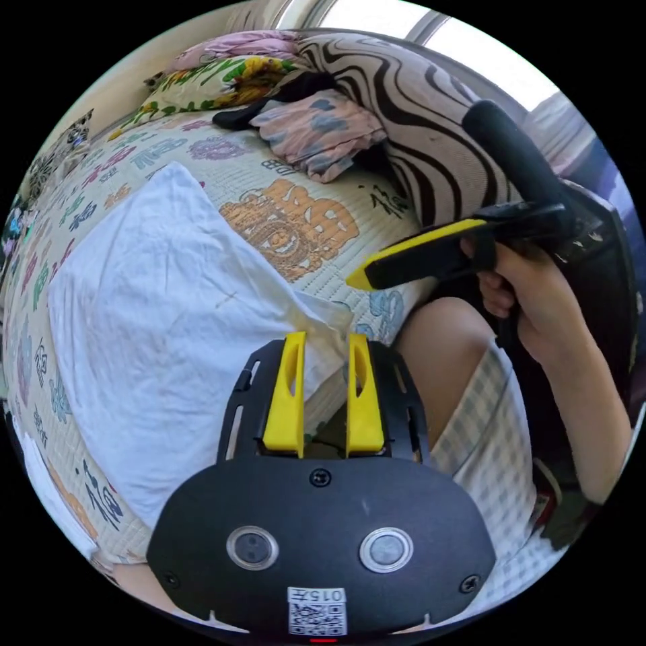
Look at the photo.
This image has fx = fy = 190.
* **the white t-shirt at pixel <162, 297> range from camera:** 142 millimetres
* **distance from camera to the surface at <191, 468>:** 118 millimetres
* **the surface at <180, 364> camera range:** 136 millimetres
